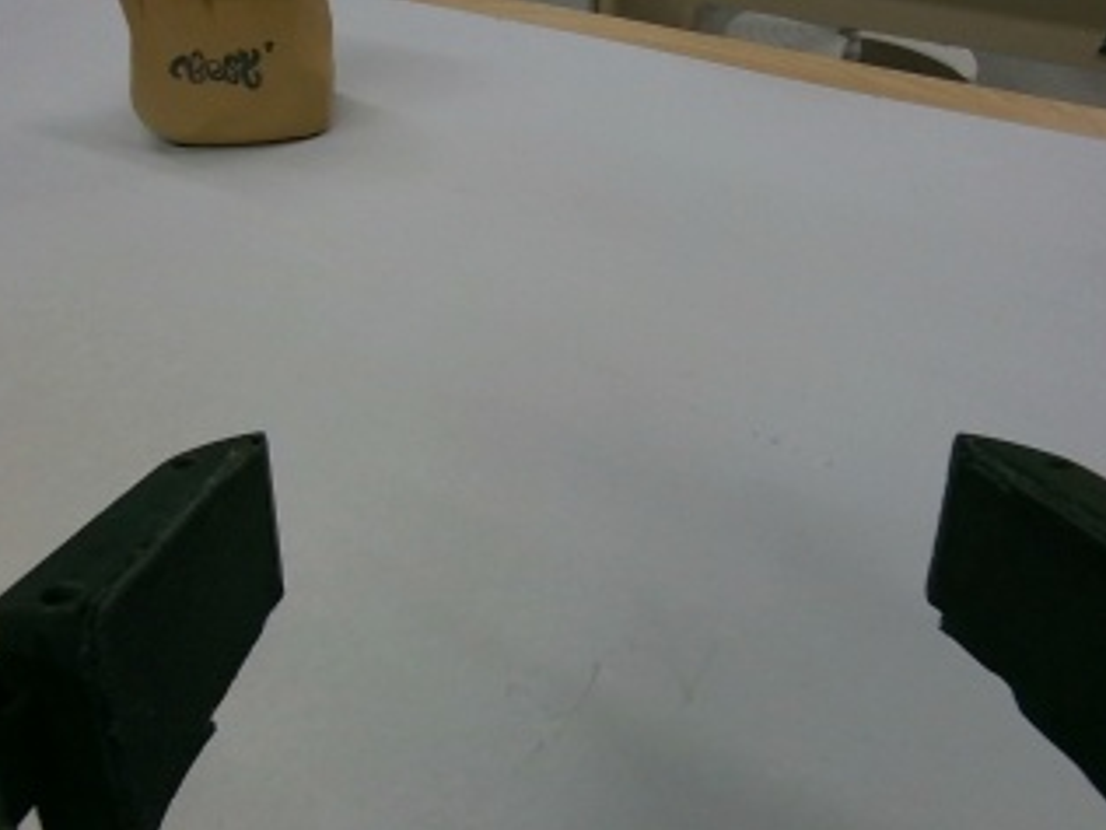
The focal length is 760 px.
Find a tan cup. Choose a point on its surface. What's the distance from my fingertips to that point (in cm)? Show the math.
Where the fingertips would meet: pixel (594, 460), depth ~ 11.2 cm
Tan cup: pixel (232, 54), depth ~ 27.5 cm
Ahead = object depth - fingertip depth = 27.5 - 11.2 = 16.3 cm
Right of the fingertips ~ -11.8 cm
Down from the fingertips ~ -13.8 cm
Total distance = sqrt(ahead**2 + right**2 + down**2) = sqrt(16.3**2 + (-11.8)**2 + (-13.8)**2) = 24.4 cm
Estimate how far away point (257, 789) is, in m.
0.13
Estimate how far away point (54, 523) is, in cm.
17.4
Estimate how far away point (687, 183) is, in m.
0.29
